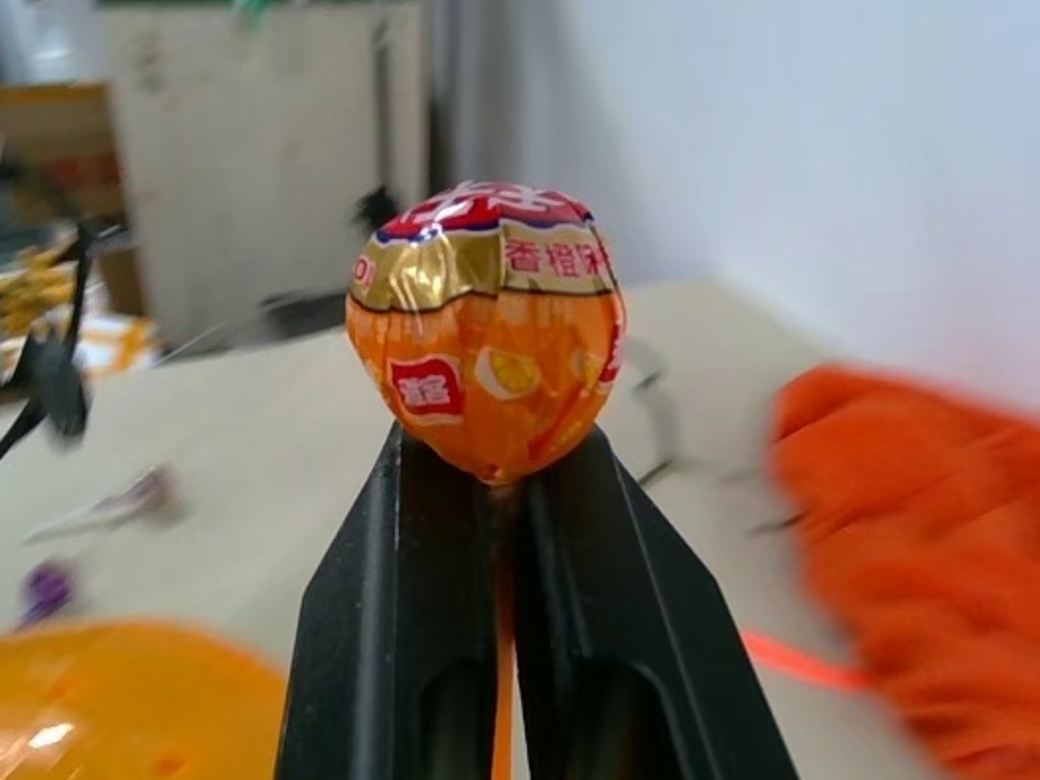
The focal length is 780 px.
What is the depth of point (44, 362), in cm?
27.3
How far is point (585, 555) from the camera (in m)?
0.064
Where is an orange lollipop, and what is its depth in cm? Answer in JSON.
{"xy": [488, 358], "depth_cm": 6.6}
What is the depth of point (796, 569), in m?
0.438
